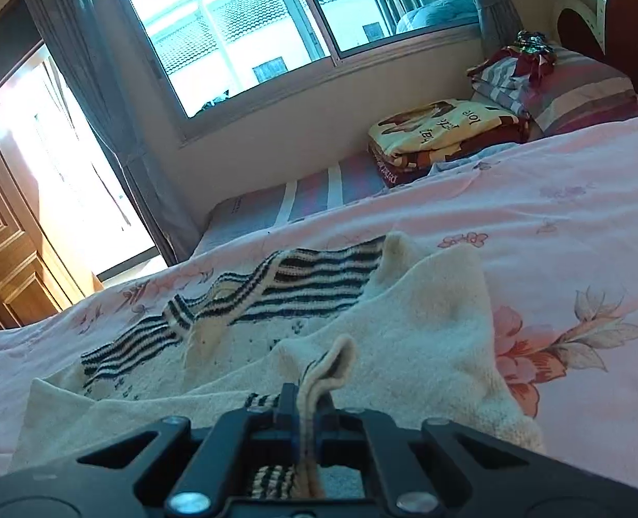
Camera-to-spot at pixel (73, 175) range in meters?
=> The picture puts the spot at pixel (73, 175) at a depth of 3.0 m.
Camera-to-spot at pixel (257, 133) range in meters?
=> The picture puts the spot at pixel (257, 133) at a depth of 1.7 m.
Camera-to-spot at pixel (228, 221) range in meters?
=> The picture puts the spot at pixel (228, 221) at a depth of 1.6 m.
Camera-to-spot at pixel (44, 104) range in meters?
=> The picture puts the spot at pixel (44, 104) at a depth of 2.8 m.
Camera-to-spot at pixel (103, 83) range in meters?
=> The picture puts the spot at pixel (103, 83) at a depth of 1.4 m.
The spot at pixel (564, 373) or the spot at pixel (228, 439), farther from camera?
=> Given the spot at pixel (564, 373) and the spot at pixel (228, 439), the farther one from the lens is the spot at pixel (564, 373).
